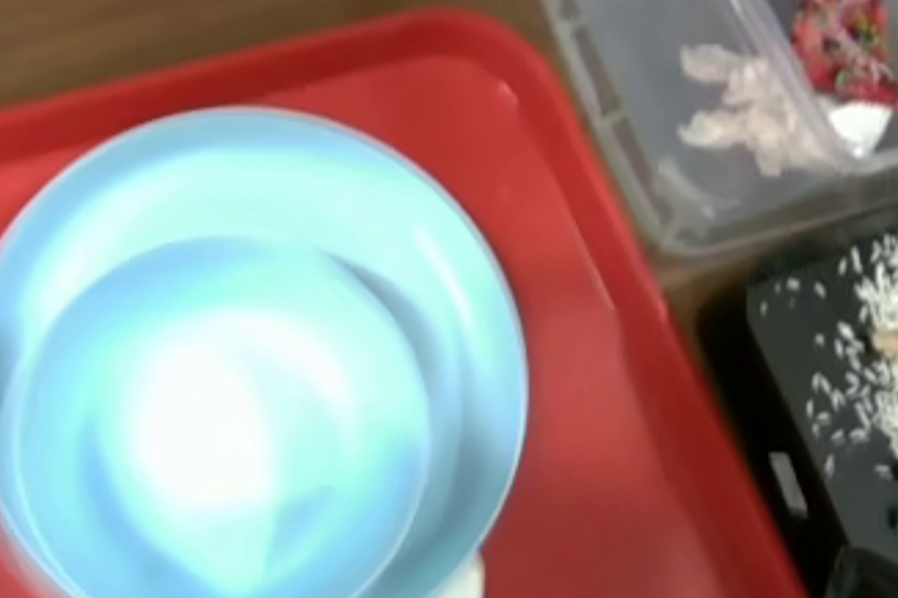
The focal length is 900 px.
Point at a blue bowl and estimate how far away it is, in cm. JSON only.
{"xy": [213, 458], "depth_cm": 29.7}
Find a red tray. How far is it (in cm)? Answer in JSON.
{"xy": [634, 560], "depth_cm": 32.8}
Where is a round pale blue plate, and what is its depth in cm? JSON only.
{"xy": [257, 174], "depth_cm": 32.4}
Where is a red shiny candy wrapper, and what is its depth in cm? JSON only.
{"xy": [844, 12], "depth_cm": 39.8}
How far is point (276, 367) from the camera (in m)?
0.312
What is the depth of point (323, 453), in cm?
30.8
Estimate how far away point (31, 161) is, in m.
0.313
